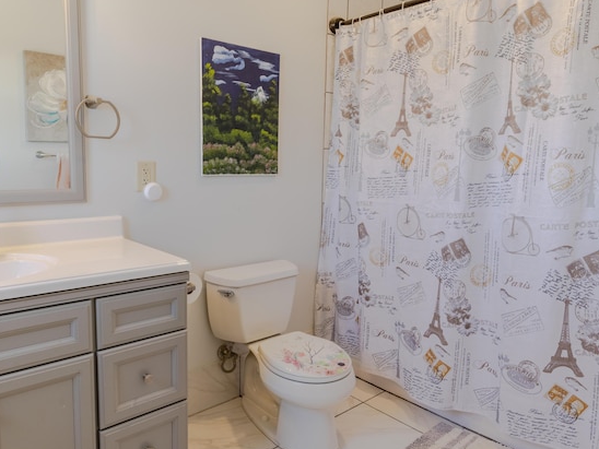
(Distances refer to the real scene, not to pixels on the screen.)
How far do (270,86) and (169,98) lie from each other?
1.68ft

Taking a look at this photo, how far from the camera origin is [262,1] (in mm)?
2061

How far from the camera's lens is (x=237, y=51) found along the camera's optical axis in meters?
2.00

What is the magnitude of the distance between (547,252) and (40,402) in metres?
1.70

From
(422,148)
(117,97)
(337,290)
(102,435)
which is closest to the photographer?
(102,435)

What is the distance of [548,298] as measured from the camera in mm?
1740

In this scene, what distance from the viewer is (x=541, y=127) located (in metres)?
1.72

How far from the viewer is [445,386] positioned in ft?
6.76

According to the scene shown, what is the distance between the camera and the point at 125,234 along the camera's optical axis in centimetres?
177

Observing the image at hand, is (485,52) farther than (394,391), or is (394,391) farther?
(394,391)

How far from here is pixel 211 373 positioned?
7.08 ft

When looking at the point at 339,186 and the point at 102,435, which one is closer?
the point at 102,435

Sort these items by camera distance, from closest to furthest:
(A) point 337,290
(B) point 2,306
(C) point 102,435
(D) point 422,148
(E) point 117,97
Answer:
(B) point 2,306, (C) point 102,435, (E) point 117,97, (D) point 422,148, (A) point 337,290

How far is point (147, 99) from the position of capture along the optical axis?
176 cm

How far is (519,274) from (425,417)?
84cm

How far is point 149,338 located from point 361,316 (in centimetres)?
127

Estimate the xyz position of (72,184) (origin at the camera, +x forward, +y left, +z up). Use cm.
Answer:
(161, 80, 14)

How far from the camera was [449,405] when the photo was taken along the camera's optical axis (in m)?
2.06

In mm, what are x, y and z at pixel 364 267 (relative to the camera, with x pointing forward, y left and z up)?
(2305, -322, -212)

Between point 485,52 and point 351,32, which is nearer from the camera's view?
point 485,52

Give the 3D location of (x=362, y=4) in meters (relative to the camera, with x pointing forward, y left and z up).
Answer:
(2.49, -0.34, 1.18)

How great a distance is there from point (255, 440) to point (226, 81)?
1.55 metres

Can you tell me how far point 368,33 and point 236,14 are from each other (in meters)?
0.65
